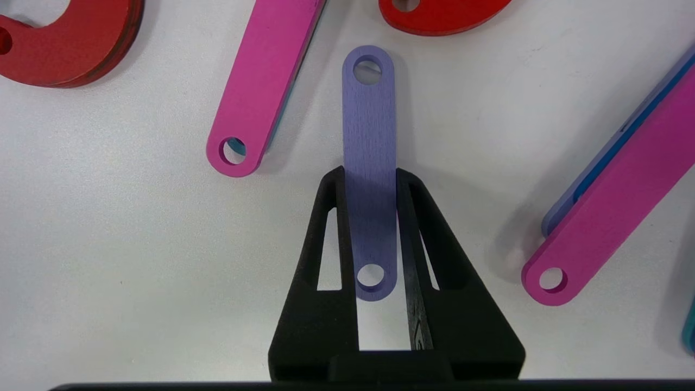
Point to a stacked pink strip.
260,87

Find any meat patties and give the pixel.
No meat patties visible

